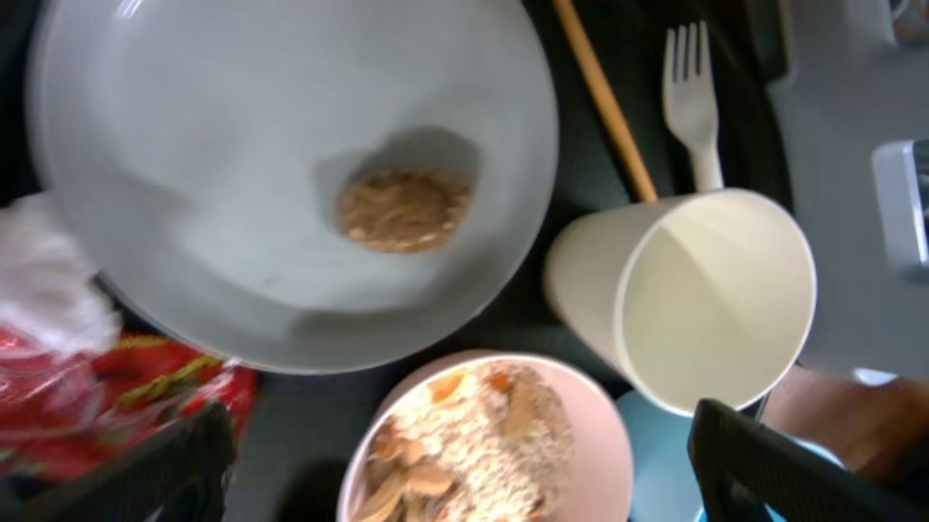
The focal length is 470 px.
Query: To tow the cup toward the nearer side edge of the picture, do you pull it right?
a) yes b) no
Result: a)
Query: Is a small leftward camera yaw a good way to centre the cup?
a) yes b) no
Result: b)
